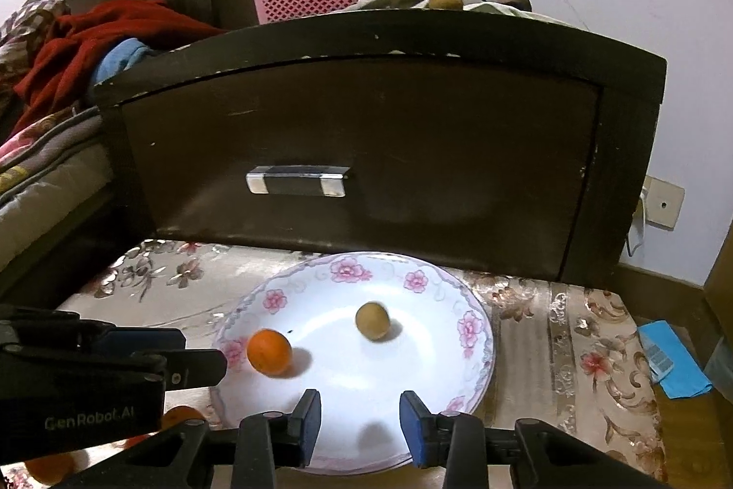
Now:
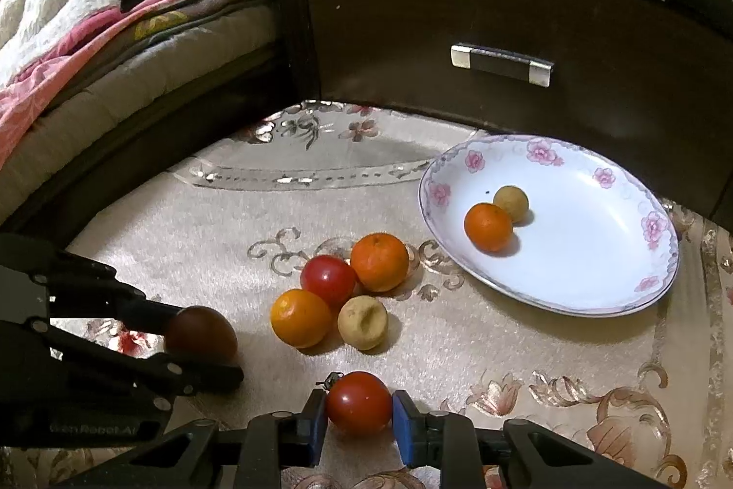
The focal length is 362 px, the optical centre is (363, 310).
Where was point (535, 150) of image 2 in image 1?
[340, 270]
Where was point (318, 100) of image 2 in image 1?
[155, 239]
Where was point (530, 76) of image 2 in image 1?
[323, 189]
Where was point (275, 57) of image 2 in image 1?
[115, 196]
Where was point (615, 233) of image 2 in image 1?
[428, 344]
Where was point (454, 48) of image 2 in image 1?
[248, 176]
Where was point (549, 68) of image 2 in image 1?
[341, 175]
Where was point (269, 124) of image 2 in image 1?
[113, 272]
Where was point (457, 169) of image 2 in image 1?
[255, 316]
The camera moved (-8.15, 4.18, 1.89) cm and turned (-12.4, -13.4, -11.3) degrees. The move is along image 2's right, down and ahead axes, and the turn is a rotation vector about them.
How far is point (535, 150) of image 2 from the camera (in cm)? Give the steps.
In image 1: (340, 270)
Lens distortion: too large to triangulate
Depth ~ 25.3 cm
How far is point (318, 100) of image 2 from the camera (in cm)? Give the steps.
In image 1: (155, 239)
Lens distortion: too large to triangulate
Depth ~ 39.8 cm
